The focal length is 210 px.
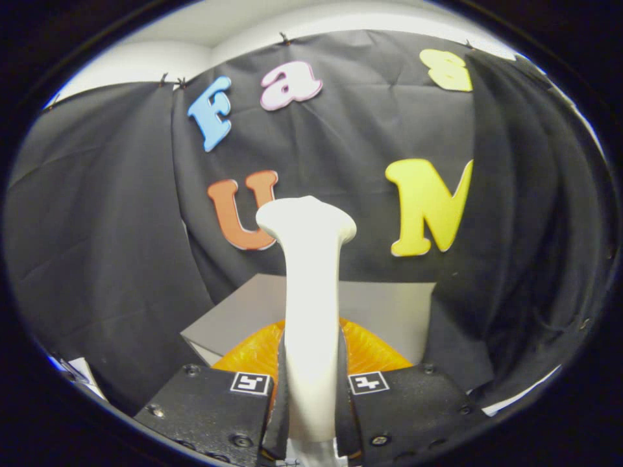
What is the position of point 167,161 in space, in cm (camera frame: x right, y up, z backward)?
(-56.0, 32.4, -62.1)

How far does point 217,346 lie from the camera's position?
0.267 meters

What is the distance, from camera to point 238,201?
2.121ft

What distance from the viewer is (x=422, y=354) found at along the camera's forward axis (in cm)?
19.6

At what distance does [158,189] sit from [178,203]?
0.112 meters

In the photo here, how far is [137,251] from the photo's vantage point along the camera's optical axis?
53.2cm

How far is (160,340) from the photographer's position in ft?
1.781

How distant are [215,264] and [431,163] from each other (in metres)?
0.834

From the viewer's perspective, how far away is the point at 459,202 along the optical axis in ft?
1.487

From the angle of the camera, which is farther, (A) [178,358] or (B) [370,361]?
(A) [178,358]

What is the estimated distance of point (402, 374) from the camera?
61 mm

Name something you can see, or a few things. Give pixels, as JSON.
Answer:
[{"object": "small square marker", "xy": [250, 383]}, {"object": "white steamer handle", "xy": [309, 292]}]

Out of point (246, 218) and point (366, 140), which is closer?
point (366, 140)

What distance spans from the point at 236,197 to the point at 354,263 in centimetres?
44.1

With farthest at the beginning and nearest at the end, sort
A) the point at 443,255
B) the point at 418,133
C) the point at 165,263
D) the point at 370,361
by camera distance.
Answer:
the point at 165,263 → the point at 443,255 → the point at 418,133 → the point at 370,361

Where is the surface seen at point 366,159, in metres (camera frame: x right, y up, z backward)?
(0.145, 0.225, -0.510)

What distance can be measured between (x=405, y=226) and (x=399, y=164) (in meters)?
0.190

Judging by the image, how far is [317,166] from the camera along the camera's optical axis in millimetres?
552
